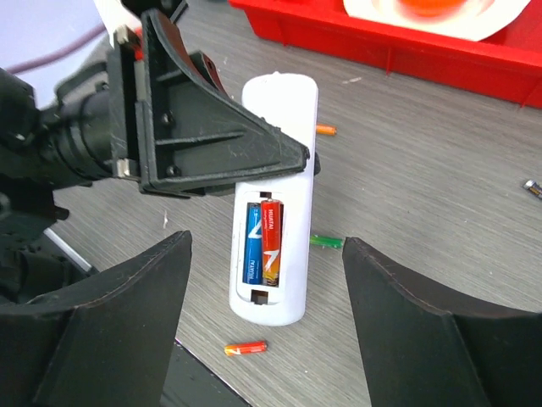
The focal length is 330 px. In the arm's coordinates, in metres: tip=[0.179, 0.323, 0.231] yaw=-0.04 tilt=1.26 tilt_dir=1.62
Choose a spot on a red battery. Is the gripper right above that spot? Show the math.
Red battery: pixel (272, 222)
Spot straight below the gripper: (283, 257)
Error right in the image: about -0.004 m
Error up in the image: about 0.017 m
Image right, in the arm's axes = (cos(yaw), sin(yaw)) = (cos(-0.04), sin(-0.04)) = (0.999, -0.040)
Image up, in the arm's axes = (-sin(yaw), cos(yaw)) = (0.040, 0.999)
Move = error right * image right + error up * image up = -0.004 * (0.999, -0.040) + 0.017 * (0.040, 0.999) = (-0.003, 0.017) m
Target = tip + move = (0.179, 0.323) + (-0.003, 0.017) = (0.176, 0.340) m
Length of the move = sqrt((-0.003)^2 + 0.017^2) = 0.017 m
Lined up (within 0.02 m)? 0.017 < 0.02, so yes
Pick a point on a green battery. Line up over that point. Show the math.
Green battery: pixel (318, 241)
Spot straight below the gripper: (283, 257)
Error right in the image: about -0.004 m
Error up in the image: about 0.053 m
Image right, in the arm's axes = (cos(yaw), sin(yaw)) = (cos(-0.04), sin(-0.04)) = (0.999, -0.040)
Image up, in the arm's axes = (-sin(yaw), cos(yaw)) = (0.040, 0.999)
Move = error right * image right + error up * image up = -0.004 * (0.999, -0.040) + 0.053 * (0.040, 0.999) = (-0.002, 0.053) m
Target = tip + move = (0.179, 0.323) + (-0.002, 0.053) = (0.177, 0.376) m
Length of the move = sqrt((-0.002)^2 + 0.053^2) = 0.053 m
Lined up to begin with (within 0.02 m)? 0.053 >= 0.02, so no
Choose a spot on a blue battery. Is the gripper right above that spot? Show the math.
Blue battery: pixel (252, 270)
Spot straight below the gripper: (283, 257)
Error right in the image: about -0.017 m
Error up in the image: about -0.007 m
Image right, in the arm's axes = (cos(yaw), sin(yaw)) = (cos(-0.04), sin(-0.04)) = (0.999, -0.040)
Image up, in the arm's axes = (-sin(yaw), cos(yaw)) = (0.040, 0.999)
Move = error right * image right + error up * image up = -0.017 * (0.999, -0.040) + (-0.007) * (0.040, 0.999) = (-0.017, -0.006) m
Target = tip + move = (0.179, 0.323) + (-0.017, -0.006) = (0.162, 0.317) m
Length of the move = sqrt((-0.017)^2 + (-0.006)^2) = 0.018 m
Lined up (within 0.02 m)? 0.018 < 0.02, so yes
